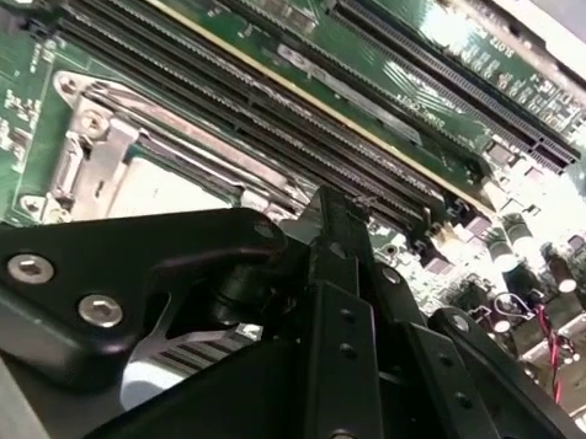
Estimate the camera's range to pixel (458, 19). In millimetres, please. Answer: 138 millimetres
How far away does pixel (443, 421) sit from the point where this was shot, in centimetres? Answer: 7.5 centimetres
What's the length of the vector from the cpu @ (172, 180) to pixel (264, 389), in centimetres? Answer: 10.9 centimetres
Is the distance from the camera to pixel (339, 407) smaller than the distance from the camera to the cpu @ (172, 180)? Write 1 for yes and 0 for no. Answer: 1
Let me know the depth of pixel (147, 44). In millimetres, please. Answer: 148 millimetres
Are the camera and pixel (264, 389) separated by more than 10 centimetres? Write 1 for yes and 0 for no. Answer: 0
